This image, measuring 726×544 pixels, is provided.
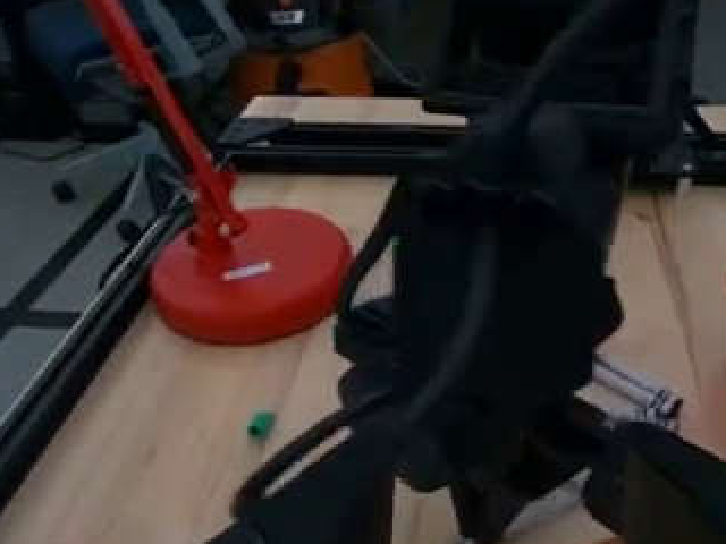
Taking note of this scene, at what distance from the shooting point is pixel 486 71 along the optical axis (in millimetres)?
245

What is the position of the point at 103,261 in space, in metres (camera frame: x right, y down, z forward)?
(-0.743, -0.025, 2.241)

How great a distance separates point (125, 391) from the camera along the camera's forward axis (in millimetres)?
485

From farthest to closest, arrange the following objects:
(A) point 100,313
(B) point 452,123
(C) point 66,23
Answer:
(C) point 66,23, (B) point 452,123, (A) point 100,313

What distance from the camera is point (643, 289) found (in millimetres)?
520

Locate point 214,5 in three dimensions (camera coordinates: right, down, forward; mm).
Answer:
(-414, -757, 2229)

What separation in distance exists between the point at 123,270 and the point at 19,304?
66.58 inches

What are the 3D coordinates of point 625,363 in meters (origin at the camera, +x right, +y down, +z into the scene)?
(0.170, 0.059, 0.456)

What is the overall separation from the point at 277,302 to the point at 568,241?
0.335 m

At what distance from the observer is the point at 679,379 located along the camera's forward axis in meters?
0.439

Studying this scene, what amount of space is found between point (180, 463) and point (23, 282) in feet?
6.399

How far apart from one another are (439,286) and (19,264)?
2.299 metres

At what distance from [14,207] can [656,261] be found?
8.052 feet

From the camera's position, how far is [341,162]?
0.707m

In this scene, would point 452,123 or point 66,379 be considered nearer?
point 66,379

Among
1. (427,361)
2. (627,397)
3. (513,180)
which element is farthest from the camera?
(627,397)

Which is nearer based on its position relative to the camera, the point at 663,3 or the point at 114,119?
the point at 663,3

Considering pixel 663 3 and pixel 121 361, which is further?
pixel 121 361

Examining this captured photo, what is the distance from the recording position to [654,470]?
8.5 cm

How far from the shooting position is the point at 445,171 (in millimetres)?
202

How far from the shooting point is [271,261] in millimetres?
547

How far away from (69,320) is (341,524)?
6.811ft

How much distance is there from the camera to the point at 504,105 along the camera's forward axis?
0.197 metres
